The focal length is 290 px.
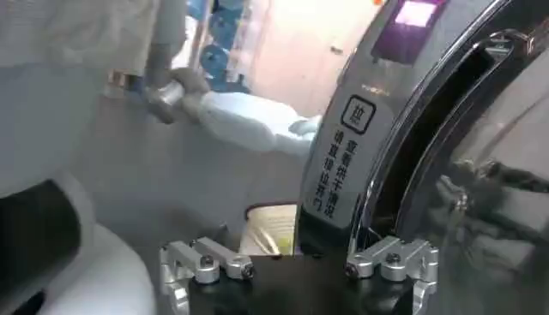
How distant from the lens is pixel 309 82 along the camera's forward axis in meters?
3.471

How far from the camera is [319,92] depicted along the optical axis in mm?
3487

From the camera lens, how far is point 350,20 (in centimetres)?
324.4

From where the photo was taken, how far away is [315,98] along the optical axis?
3509 mm

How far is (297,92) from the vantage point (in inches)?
138.08

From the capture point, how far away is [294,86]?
348.7 centimetres

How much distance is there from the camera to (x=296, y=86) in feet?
11.450

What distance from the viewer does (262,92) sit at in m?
3.502
